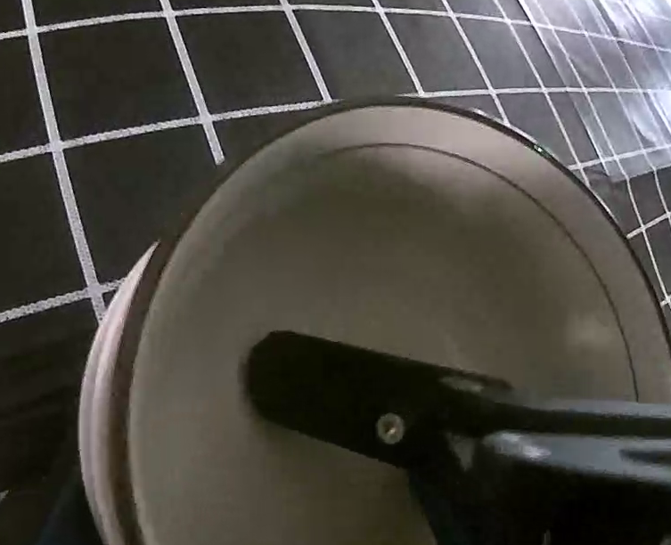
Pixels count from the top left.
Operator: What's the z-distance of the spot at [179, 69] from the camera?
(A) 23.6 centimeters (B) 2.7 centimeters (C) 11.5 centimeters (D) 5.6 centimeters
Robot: A
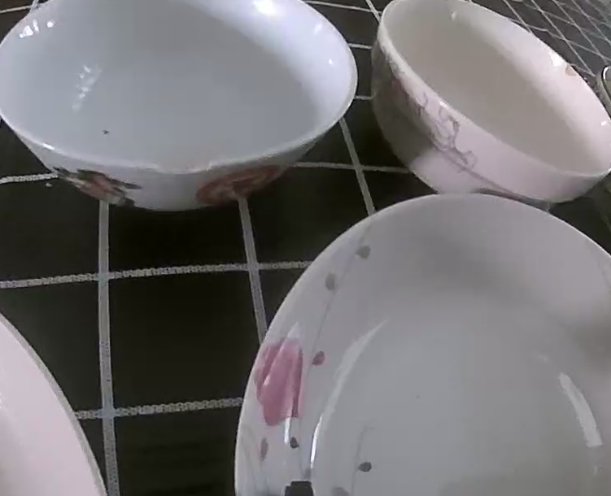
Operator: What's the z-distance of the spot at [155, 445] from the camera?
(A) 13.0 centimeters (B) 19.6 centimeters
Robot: A
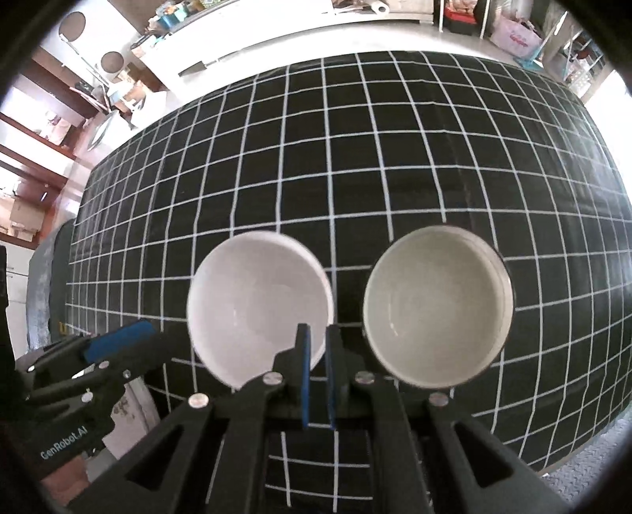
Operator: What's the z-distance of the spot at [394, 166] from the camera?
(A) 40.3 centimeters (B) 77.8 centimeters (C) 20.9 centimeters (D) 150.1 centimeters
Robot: C
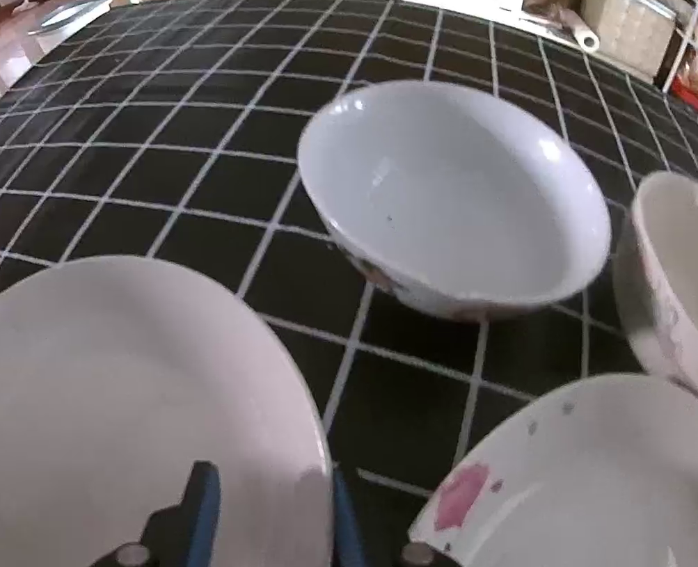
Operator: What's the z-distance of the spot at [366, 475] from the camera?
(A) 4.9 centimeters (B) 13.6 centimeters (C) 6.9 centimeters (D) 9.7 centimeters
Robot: B
